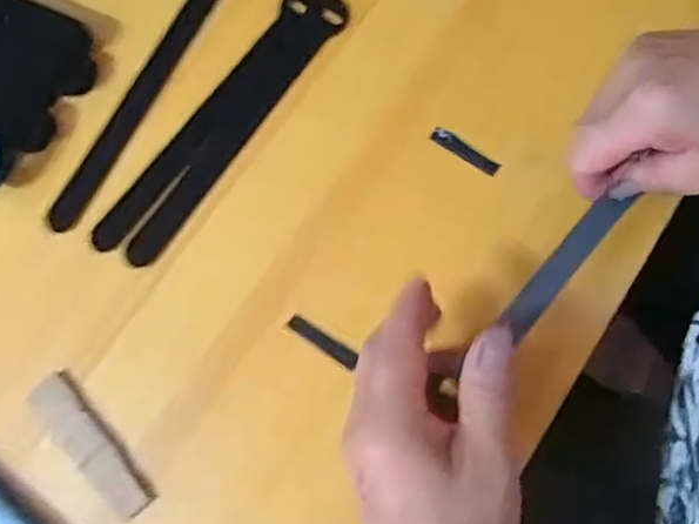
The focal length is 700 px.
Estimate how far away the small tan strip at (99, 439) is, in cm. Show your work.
Opposite edges: (40, 383), (142, 512)
True size: about 8.6 cm
Size in the image = sqrt((142 - 40)^2 + (512 - 383)^2) = 164 px
Depth = focal length * true size / size in the image = 700 * 8.6 / 164 = 36.7 cm
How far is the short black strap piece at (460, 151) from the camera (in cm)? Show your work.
Opposite edges: (432, 131), (498, 172)
True size: about 4.6 cm
Size in the image = sqrt((498 - 432)^2 + (172 - 131)^2) = 78 px
Depth = focal length * true size / size in the image = 700 * 4.6 / 78 = 41.3 cm
